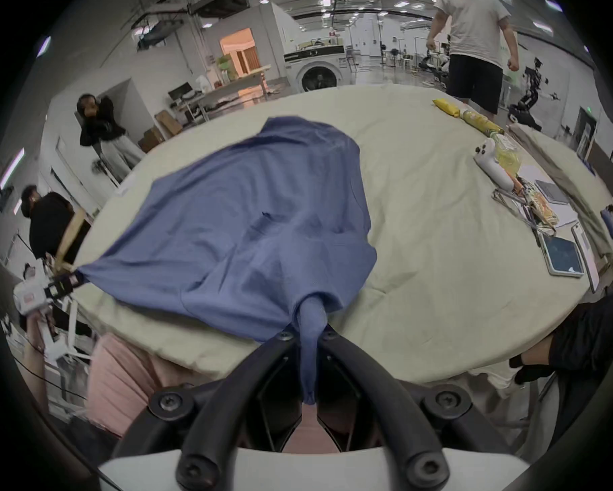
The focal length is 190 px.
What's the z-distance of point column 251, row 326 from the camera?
approx. 14.6 centimetres
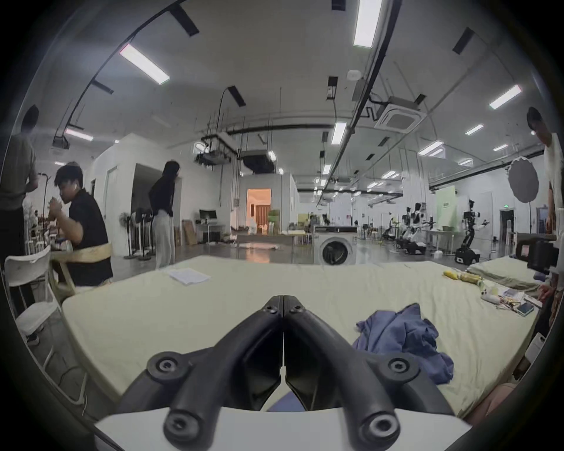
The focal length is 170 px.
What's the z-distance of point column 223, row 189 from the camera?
approx. 672.9 centimetres
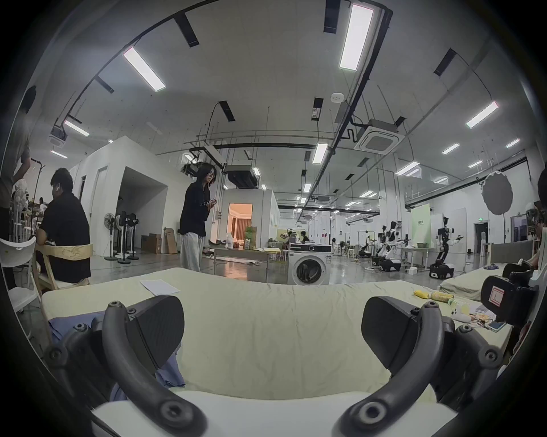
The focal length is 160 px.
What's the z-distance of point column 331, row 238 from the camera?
approx. 823.8 centimetres
